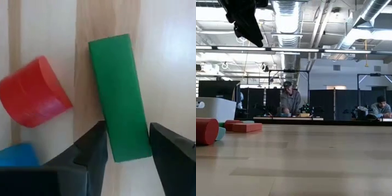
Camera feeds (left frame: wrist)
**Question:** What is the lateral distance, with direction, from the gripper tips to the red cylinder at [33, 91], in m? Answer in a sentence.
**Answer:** Seen from the wrist camera, the red cylinder at [33, 91] is offset from the fingertips by 0.055 m left.

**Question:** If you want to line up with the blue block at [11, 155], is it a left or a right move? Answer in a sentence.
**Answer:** The side of the gripper that the blue block at [11, 155] is on is the left.

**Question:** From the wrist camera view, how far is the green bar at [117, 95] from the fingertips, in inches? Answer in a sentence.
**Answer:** The distance separating the green bar at [117, 95] from the fingertips is 0.9 in.

